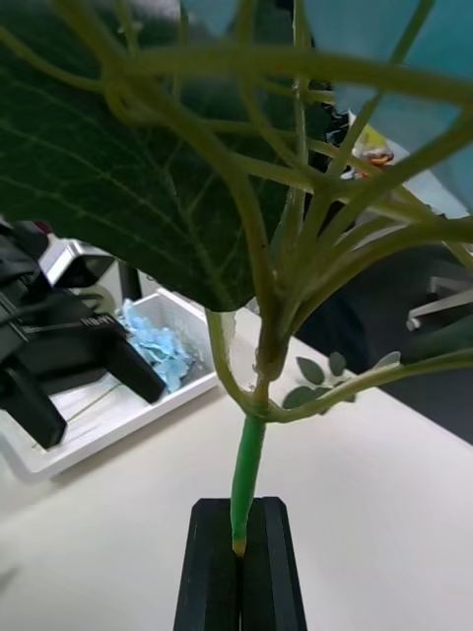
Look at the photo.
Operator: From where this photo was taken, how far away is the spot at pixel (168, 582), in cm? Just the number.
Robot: 41.2
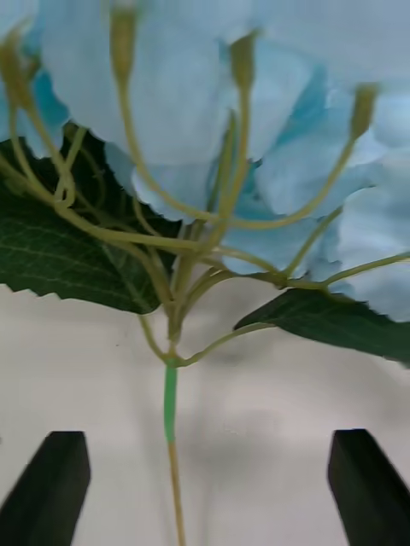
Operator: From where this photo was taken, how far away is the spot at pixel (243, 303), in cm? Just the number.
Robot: 12.7
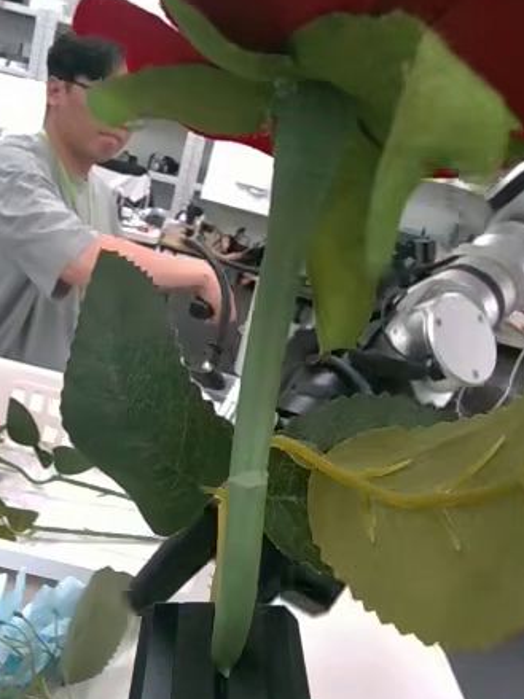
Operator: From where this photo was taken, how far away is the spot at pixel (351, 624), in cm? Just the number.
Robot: 68.2
